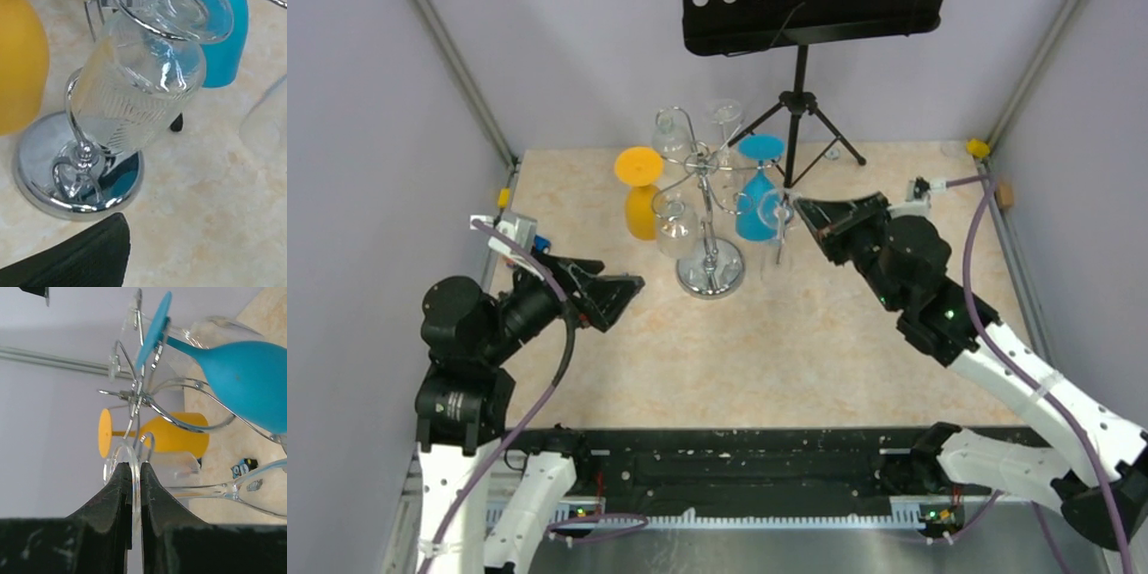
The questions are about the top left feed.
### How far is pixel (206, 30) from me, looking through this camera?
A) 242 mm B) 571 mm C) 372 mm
A

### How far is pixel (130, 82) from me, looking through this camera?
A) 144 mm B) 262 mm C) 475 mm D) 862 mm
B

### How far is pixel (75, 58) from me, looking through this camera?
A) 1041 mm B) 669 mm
B

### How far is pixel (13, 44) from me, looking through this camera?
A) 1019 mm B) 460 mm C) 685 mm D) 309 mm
D

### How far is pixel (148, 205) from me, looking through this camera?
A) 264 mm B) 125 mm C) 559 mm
C

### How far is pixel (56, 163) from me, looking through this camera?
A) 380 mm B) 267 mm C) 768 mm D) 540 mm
D

